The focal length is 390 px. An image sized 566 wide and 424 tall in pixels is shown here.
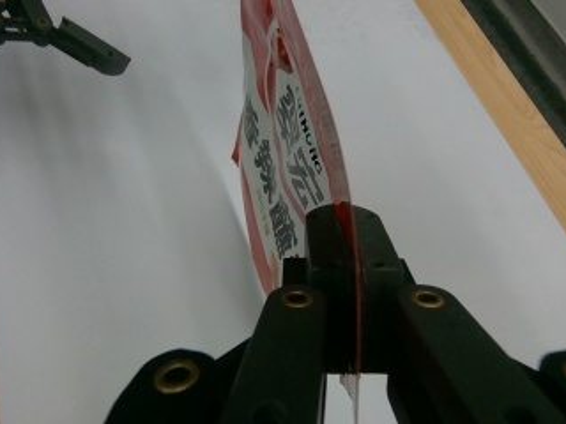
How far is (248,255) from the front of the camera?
1.075ft

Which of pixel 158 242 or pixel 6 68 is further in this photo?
pixel 6 68

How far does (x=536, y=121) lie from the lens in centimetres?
43.5

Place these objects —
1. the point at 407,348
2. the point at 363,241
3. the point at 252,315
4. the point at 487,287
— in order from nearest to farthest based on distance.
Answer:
the point at 407,348, the point at 363,241, the point at 252,315, the point at 487,287

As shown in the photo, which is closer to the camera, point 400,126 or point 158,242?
point 158,242

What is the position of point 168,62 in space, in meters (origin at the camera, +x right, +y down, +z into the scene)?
(-0.116, -0.152, 0.398)

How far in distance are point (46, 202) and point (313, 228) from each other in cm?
31.0

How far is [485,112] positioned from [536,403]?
43.0 cm

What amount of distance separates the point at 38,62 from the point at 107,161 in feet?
0.437

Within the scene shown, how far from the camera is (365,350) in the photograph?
77 mm

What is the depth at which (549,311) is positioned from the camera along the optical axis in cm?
32.8

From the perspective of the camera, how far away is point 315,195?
12.1cm

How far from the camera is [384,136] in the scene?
1.265 feet

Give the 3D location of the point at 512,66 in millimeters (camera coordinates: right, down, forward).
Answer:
(796, -508, 1284)

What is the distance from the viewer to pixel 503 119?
1.416ft

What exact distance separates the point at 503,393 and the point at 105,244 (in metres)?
0.324

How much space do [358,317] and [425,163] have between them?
33.4cm

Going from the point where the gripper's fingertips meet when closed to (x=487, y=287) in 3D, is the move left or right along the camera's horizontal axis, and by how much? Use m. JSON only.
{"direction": "right", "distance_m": 0.167}

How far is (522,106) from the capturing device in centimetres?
44.2

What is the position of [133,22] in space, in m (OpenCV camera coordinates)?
(-0.158, -0.202, 0.415)

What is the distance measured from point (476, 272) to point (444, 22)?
1.103ft

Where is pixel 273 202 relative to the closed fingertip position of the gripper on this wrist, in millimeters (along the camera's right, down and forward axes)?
(-20, -11, 69)

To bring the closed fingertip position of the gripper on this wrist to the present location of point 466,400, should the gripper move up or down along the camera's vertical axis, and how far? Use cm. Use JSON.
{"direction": "down", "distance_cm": 1.8}

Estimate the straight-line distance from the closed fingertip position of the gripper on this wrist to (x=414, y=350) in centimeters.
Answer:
5.2

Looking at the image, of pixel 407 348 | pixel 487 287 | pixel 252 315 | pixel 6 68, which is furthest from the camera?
pixel 6 68

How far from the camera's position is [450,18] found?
0.486 meters
